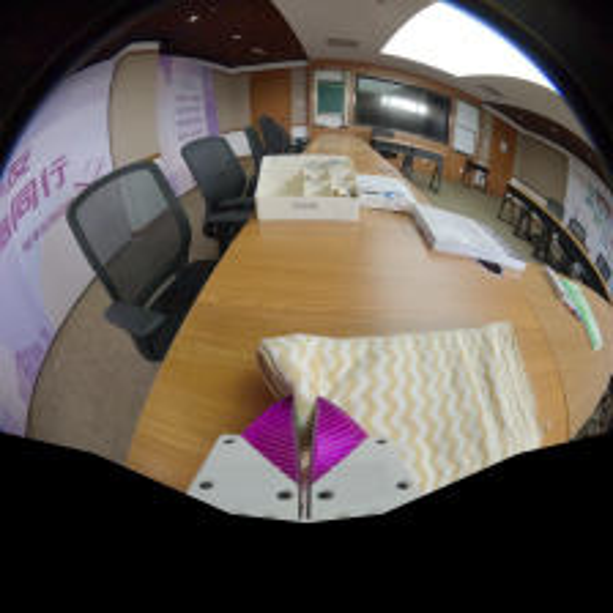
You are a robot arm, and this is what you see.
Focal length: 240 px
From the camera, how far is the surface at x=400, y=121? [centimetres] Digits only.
375.6
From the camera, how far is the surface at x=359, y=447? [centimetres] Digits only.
9.0
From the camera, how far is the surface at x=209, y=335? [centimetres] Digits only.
26.4
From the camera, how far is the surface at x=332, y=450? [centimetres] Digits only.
9.1
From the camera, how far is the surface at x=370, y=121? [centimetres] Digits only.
391.0
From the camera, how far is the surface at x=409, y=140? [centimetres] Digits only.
405.4
